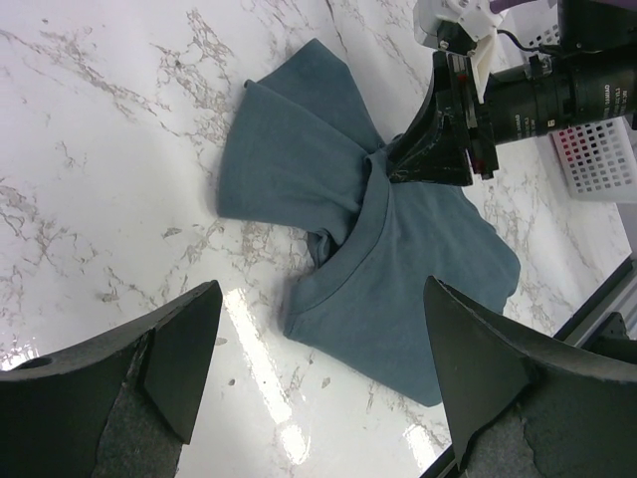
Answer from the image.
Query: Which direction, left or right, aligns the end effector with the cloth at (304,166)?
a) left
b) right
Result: a) left
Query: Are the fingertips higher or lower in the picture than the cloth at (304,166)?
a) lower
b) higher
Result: a) lower
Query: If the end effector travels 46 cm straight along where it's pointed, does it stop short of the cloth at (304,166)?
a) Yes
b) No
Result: b) No
